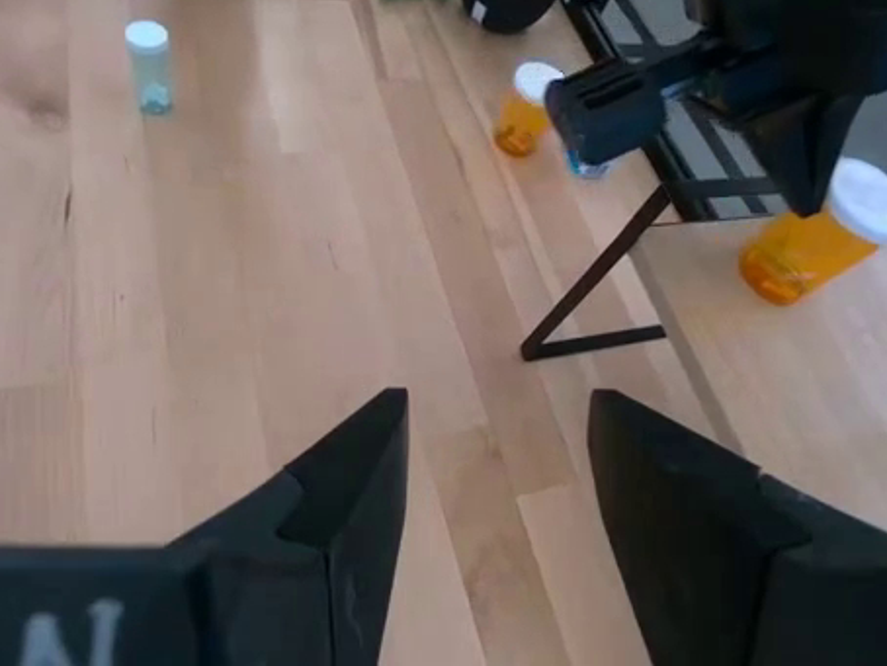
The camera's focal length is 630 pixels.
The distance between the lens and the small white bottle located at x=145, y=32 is 42 centimetres.
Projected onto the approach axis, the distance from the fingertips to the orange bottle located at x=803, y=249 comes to 20 centimetres.
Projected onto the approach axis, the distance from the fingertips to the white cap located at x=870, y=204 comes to 18 centimetres.
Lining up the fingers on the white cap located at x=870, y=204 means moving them 18 centimetres right and 0 centimetres up.
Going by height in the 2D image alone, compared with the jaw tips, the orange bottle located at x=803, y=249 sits higher.
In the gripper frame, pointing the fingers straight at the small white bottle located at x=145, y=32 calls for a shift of 21 centimetres left and 8 centimetres up.
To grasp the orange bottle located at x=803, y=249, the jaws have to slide right.
